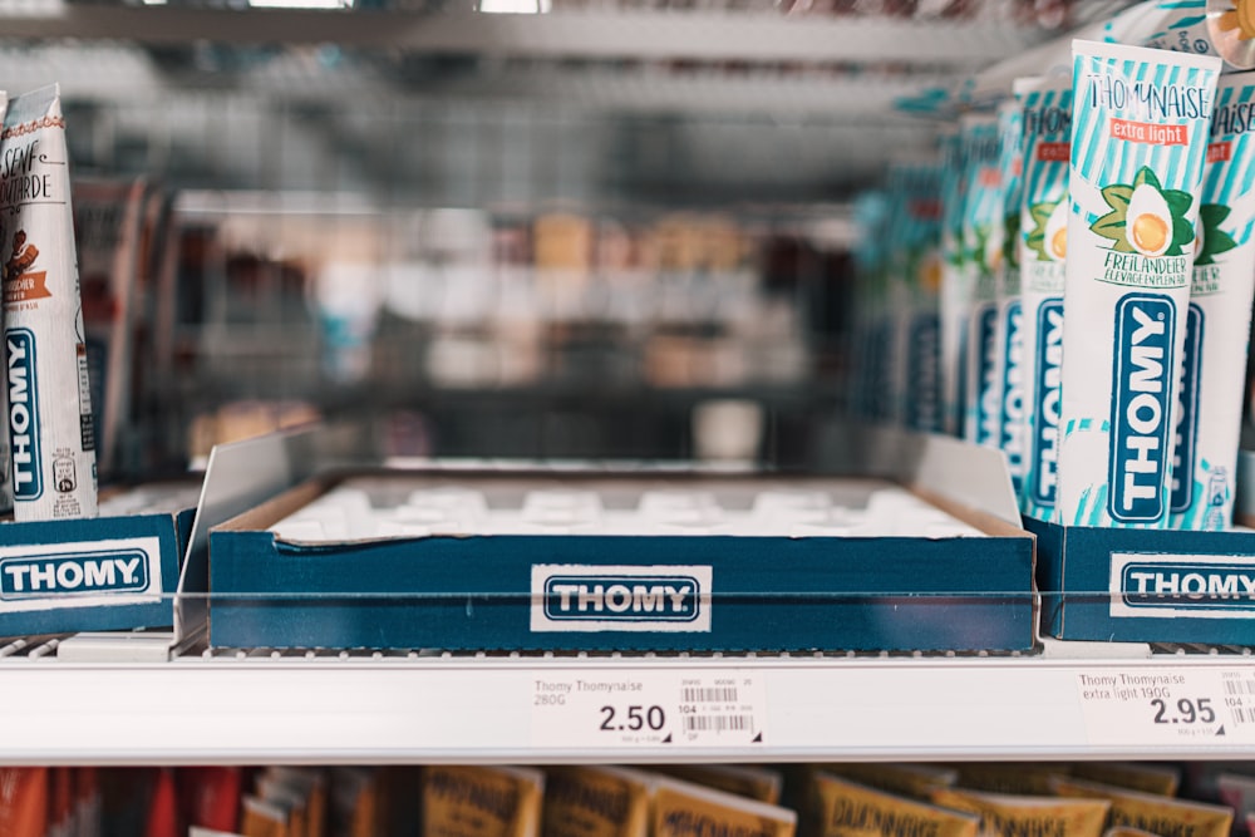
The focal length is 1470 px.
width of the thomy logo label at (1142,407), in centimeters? ~2.2 centimeters
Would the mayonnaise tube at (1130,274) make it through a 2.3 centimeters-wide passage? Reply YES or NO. NO
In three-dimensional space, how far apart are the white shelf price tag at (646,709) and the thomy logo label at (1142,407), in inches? ~8.5 inches
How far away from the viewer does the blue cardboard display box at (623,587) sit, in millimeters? ~538 millimeters
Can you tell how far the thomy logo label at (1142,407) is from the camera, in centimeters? ~54.8 centimeters
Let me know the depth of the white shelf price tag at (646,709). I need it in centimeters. ~52.5 centimeters
